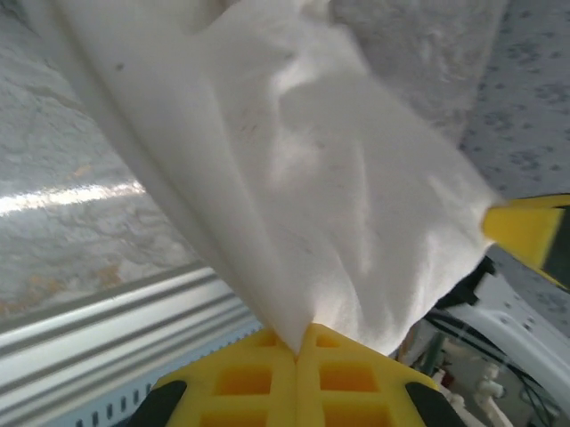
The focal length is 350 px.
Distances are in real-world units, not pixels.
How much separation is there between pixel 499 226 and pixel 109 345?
28.2 cm

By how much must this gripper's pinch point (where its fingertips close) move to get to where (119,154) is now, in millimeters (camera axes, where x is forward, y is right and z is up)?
(117, -104, 71)

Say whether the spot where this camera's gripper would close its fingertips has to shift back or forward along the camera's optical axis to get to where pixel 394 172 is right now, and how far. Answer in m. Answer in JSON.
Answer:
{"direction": "forward", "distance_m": 0.115}

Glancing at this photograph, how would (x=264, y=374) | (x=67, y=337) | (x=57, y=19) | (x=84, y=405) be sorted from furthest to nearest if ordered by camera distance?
(x=84, y=405) → (x=67, y=337) → (x=57, y=19) → (x=264, y=374)

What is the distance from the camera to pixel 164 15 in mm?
186

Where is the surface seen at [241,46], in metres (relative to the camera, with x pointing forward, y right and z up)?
(0.207, -0.028, 0.100)

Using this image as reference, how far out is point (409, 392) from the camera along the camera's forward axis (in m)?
0.059

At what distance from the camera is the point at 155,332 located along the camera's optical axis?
0.944 ft

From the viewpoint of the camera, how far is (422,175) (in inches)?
8.40

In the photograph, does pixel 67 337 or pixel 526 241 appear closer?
pixel 526 241

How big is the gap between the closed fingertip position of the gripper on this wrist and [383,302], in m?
0.067

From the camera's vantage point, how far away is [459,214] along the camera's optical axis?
0.207 meters

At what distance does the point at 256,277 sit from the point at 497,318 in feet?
1.290

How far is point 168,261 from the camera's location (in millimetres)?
272

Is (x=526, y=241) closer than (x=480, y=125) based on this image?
Yes

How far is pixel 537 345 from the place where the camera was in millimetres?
381

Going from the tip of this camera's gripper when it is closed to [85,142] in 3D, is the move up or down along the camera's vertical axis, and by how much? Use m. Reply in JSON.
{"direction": "up", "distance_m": 0.076}

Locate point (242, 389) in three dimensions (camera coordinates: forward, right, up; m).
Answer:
(0.072, -0.010, -0.037)

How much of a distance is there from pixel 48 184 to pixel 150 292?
0.112m

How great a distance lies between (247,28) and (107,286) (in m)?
0.197

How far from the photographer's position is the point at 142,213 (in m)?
0.240

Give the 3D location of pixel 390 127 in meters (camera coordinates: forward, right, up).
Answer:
(0.234, 0.068, 0.058)

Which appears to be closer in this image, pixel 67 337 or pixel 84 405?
pixel 67 337

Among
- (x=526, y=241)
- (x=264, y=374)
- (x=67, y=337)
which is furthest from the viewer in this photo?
(x=67, y=337)

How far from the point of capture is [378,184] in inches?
7.78

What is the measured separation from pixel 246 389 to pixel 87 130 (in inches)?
7.20

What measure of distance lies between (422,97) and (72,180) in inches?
16.72
